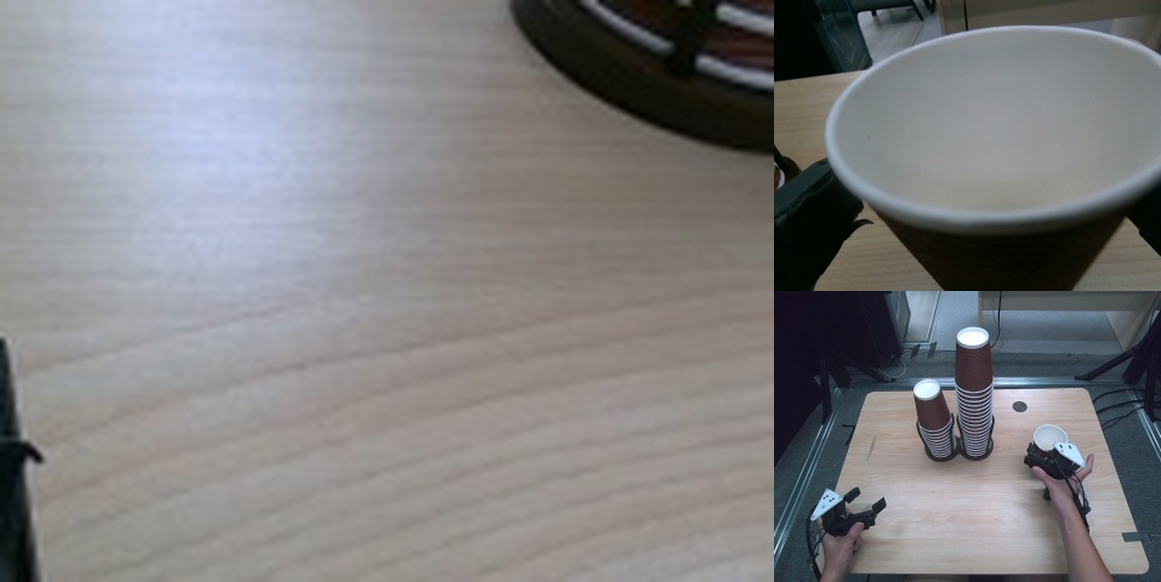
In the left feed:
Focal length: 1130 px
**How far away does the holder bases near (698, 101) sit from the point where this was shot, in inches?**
About 10.6 inches from the camera.

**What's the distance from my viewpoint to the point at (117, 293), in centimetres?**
Around 19.3 centimetres.

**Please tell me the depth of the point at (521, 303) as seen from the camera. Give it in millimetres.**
About 212 millimetres.

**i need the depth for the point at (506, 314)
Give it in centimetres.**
It's about 20.9 centimetres away.

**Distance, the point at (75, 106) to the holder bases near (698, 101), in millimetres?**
Around 142 millimetres, point to point.

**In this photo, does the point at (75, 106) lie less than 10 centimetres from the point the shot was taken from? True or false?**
False

